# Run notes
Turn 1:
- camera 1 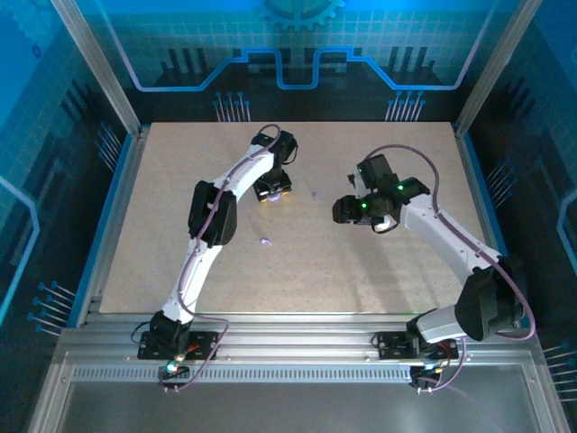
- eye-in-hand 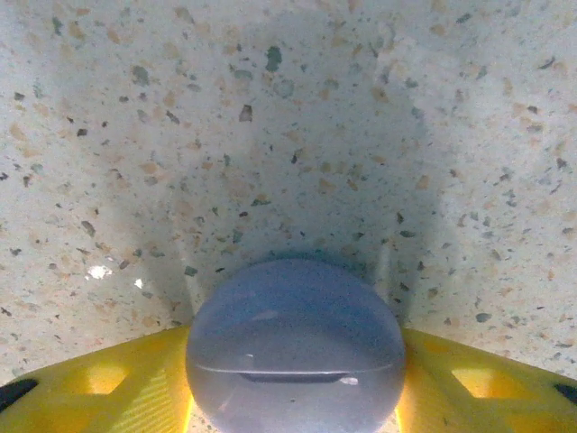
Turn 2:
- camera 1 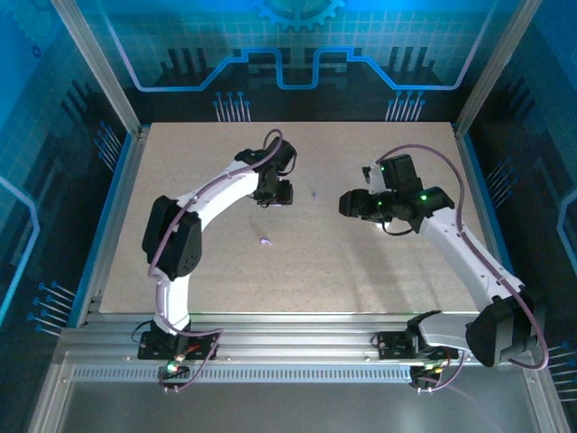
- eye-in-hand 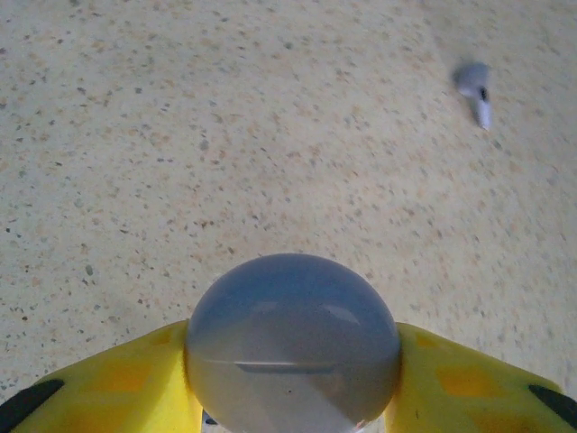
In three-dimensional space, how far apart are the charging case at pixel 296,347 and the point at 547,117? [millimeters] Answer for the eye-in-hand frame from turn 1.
69
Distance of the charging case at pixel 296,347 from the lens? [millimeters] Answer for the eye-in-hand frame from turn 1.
67
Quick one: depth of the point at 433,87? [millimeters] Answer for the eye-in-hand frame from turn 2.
179
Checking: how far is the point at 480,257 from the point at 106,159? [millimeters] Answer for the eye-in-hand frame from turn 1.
88
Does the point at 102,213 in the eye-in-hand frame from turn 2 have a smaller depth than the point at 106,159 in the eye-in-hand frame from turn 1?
no
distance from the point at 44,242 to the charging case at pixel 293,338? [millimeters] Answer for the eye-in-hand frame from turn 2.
159
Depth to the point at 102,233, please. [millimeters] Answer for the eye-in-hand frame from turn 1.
83
